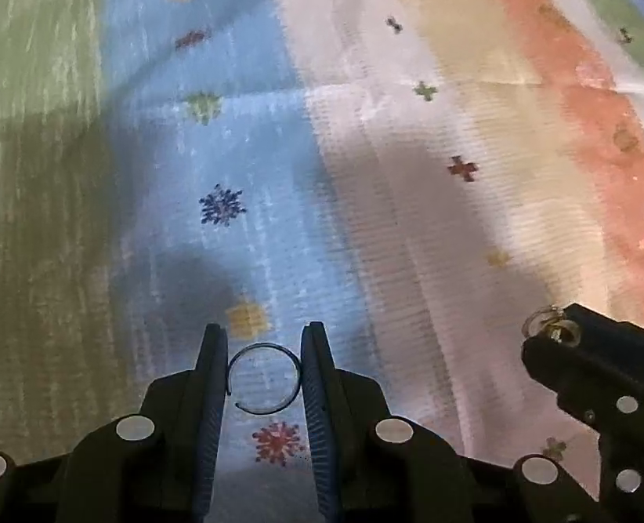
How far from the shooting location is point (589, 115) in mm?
330

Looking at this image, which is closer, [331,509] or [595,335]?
[331,509]

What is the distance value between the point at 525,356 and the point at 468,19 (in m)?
0.28

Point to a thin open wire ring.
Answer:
(263,380)

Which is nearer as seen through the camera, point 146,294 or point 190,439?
point 190,439

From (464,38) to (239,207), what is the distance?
22.0cm

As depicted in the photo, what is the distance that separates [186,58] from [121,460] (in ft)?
0.82

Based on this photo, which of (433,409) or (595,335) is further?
(433,409)

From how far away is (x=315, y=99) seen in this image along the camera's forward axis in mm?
266

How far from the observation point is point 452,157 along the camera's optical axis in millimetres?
276

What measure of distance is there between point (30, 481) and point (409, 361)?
18.9cm

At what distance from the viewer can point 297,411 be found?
209 mm

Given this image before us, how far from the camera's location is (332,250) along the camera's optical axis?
0.783 ft

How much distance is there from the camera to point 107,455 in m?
0.07

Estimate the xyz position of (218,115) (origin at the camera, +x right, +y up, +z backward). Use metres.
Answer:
(-0.056, 0.079, -0.249)

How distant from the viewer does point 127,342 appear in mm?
200

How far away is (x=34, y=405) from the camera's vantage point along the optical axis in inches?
6.96

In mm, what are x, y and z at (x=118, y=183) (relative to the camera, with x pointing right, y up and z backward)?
(-102, 38, -225)
